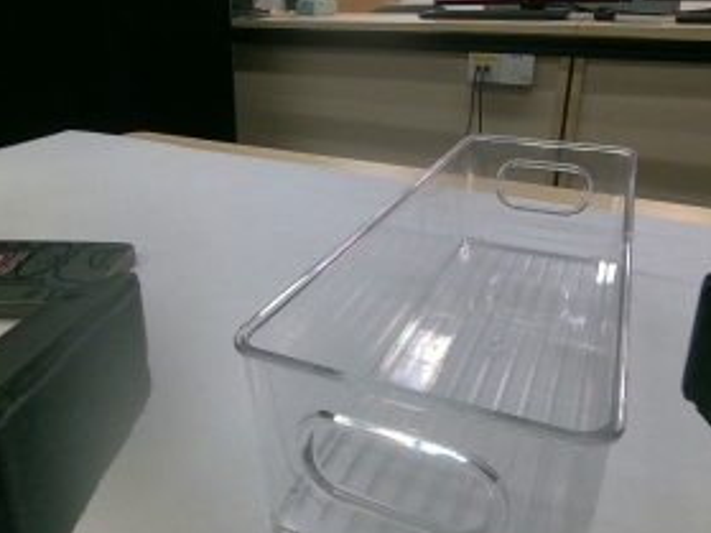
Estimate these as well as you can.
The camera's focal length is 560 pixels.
How much distance separates the camera from point 564,82?
Approx. 1.41 metres
Looking at this photo, is the bin at 437,332 farther from the camera than point 243,80?
No
What's the additional depth of point 434,133 compared with point 424,34?
Approx. 0.22 metres
